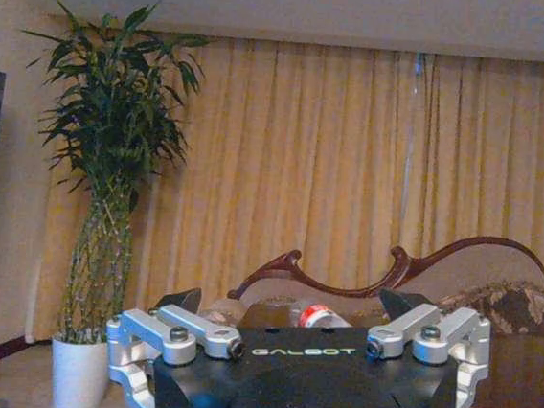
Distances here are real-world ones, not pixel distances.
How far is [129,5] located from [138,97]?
0.766 meters

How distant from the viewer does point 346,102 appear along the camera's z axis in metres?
2.637

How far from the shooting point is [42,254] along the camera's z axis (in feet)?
8.579

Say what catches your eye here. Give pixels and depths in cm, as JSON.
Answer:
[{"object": "tall plant", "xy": [107, 166], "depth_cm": 193.9}, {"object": "bottle", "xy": [316, 316], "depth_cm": 60.2}]

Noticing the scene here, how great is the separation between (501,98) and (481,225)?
903 millimetres

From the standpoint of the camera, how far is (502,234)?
2.493 meters

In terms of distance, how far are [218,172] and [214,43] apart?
0.935 meters

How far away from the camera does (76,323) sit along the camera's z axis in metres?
2.037

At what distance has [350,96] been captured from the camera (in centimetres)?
263.9

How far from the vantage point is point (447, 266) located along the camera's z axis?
6.503ft

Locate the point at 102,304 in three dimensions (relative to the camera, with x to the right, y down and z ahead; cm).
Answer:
(-94.1, 55.4, 206.9)

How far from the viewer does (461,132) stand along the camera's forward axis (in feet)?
8.526

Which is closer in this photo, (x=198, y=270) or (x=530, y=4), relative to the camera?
(x=530, y=4)

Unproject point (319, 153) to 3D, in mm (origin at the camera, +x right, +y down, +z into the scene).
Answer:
(328, -348, 2616)

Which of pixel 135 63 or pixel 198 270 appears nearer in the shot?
pixel 135 63

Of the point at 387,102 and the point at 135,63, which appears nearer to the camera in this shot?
the point at 135,63

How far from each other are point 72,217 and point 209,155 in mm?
1065

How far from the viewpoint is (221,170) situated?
2.643 metres
